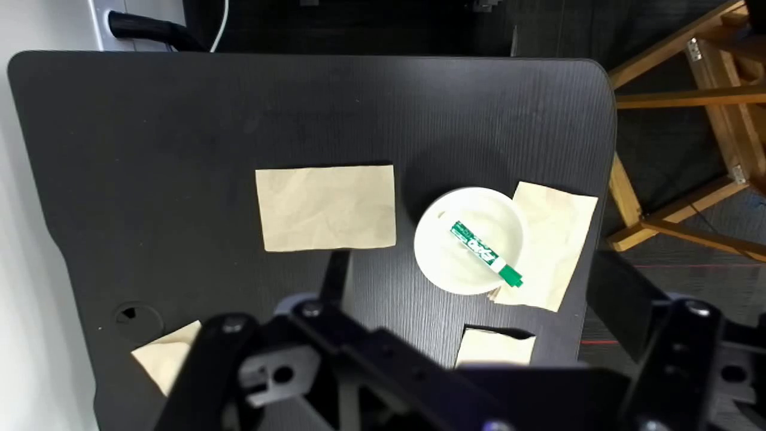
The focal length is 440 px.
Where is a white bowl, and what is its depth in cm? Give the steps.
Position in the image: (485, 208)
Edge pixels: (444, 290), (494, 190)
Span in the image = sqrt((494 - 444)^2 + (290 - 190)^2) = 112 px
True span ≈ 13.4 cm
Distance from the camera = focal length * true span / span in the image = 440 * 13.4 / 112 = 52.6 cm
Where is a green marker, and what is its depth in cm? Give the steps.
Position in the image: (495, 262)
Edge pixels: (452, 223), (520, 285)
Span in the image = sqrt((520 - 452)^2 + (285 - 223)^2) = 92 px
True span ≈ 10.7 cm
Distance from the camera = focal length * true span / span in the image = 440 * 10.7 / 92 = 51.2 cm
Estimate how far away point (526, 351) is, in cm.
62.0
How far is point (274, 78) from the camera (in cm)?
48.4
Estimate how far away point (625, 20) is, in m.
1.341
